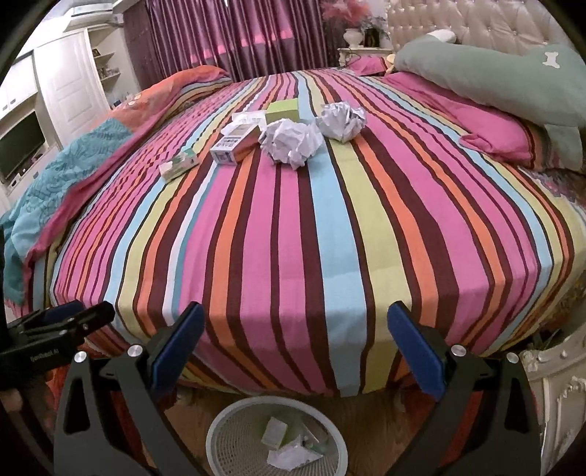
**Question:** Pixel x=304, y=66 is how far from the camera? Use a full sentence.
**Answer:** The photo places pixel x=304, y=66 at a depth of 214.0 cm.

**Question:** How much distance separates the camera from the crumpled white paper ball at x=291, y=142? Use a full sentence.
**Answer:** The crumpled white paper ball at x=291, y=142 is at a depth of 25.2 cm.

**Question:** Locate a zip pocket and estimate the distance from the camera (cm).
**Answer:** There isn't a zip pocket in this view.

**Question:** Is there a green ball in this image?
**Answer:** No

